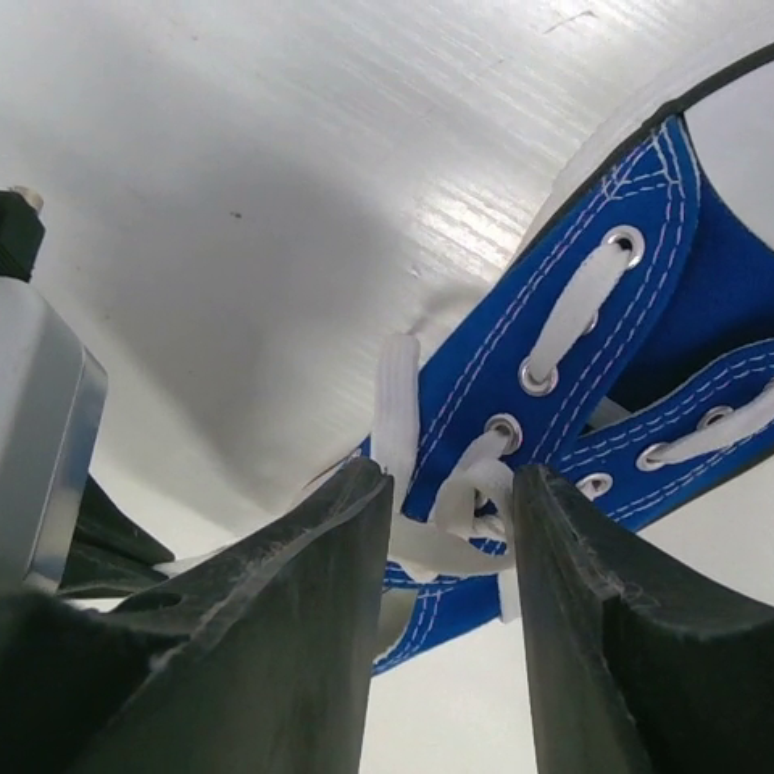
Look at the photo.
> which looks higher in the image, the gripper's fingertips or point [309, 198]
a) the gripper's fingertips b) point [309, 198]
b
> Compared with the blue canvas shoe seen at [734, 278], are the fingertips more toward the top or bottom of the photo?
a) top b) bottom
b
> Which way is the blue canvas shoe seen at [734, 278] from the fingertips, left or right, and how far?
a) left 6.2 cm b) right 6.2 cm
b
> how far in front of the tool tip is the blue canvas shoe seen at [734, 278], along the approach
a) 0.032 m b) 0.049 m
a
